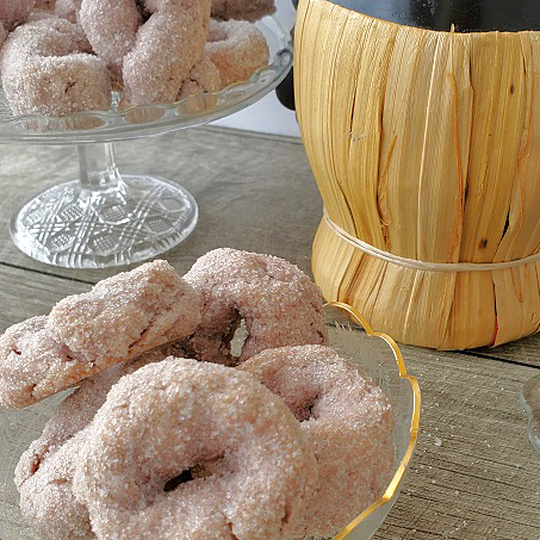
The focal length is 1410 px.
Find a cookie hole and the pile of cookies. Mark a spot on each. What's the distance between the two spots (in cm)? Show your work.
Cookie hole: at (196, 473), depth ≈ 41.5 cm
Pile of cookies: at (196, 420), depth ≈ 39.2 cm
Offset across the image ≈ 1.8 cm
Depth offset = 41.5 - 39.2 = 2.3 cm
Distance = √(offset across the image² + depth offset²) = √(1.8² + 2.3²) = 2.9 cm
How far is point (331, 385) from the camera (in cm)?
43.2
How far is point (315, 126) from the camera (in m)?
0.57
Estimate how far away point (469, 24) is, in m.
0.52
